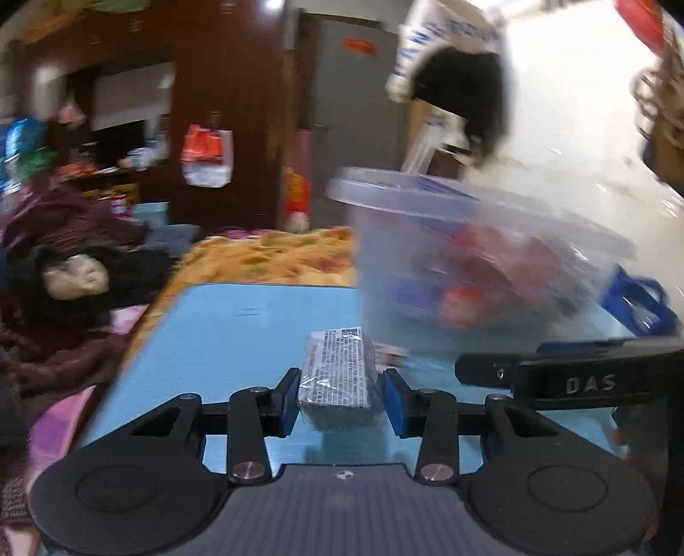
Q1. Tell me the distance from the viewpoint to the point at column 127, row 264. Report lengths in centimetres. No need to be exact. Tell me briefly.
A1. The depth is 84 cm.

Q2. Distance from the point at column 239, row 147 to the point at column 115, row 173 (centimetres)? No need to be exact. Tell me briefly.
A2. Approximately 109 cm.

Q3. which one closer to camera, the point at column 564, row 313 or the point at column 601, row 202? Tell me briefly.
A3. I'd say the point at column 564, row 313.

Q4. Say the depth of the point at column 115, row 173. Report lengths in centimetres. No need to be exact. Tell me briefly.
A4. 193 cm.

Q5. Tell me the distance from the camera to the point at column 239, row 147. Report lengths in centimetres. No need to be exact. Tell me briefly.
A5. 201 cm.

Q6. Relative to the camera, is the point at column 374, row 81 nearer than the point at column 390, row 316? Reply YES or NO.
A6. NO

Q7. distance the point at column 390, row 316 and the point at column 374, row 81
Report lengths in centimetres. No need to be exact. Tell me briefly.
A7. Best guess: 263 cm.

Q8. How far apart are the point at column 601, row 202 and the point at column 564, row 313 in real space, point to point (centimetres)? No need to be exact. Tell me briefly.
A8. roughly 74 cm

